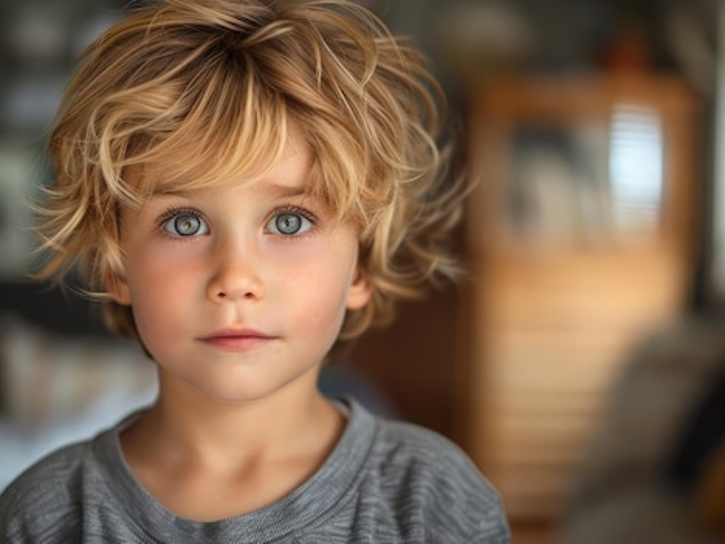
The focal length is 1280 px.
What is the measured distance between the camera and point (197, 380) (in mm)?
810

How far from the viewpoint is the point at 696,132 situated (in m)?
4.83

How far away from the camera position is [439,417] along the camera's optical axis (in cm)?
513

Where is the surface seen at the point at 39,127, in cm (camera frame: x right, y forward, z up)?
(-125, 492, 56)

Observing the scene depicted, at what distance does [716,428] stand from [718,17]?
2.40 meters

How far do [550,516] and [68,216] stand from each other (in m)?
4.07

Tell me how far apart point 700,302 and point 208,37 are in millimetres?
4308

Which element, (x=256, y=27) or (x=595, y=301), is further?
(x=595, y=301)

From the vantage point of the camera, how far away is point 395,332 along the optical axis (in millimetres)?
5103

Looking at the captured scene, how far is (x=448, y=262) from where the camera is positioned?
3.55 feet

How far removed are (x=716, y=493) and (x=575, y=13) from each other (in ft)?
11.1

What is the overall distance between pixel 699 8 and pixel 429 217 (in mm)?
4040

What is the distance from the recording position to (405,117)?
0.92 m

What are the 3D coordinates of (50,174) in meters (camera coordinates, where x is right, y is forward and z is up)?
(-1.10, 4.46, 0.34)

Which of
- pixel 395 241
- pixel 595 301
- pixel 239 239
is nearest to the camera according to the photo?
pixel 239 239

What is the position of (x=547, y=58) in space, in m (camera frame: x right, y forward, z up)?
(0.77, 5.34, 0.89)

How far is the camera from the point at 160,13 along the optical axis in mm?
852

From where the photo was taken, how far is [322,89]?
838mm

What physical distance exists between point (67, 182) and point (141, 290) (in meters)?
0.12

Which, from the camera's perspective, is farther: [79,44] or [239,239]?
[79,44]

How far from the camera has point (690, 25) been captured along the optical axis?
16.1 feet

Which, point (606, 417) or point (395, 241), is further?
point (606, 417)

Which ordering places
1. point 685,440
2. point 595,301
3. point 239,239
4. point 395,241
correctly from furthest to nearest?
point 595,301 > point 685,440 > point 395,241 > point 239,239
